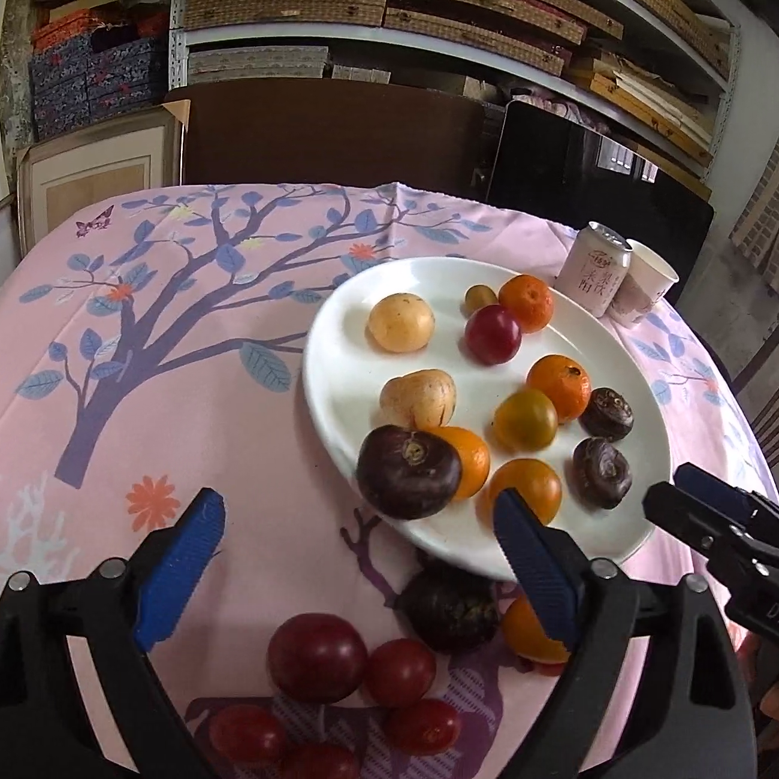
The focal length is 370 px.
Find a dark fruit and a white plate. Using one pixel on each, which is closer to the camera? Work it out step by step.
Dark fruit: pixel (408, 471), depth ≈ 13.3 cm
White plate: pixel (344, 374), depth ≈ 21.4 cm
Depths: 13.3 < 21.4
Closer: dark fruit
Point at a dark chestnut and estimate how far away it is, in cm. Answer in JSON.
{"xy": [601, 469], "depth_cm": 17.4}
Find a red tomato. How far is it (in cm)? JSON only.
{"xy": [401, 669], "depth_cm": 11.0}
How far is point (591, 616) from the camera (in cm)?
5.4
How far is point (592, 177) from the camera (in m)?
0.77
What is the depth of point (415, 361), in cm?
24.2
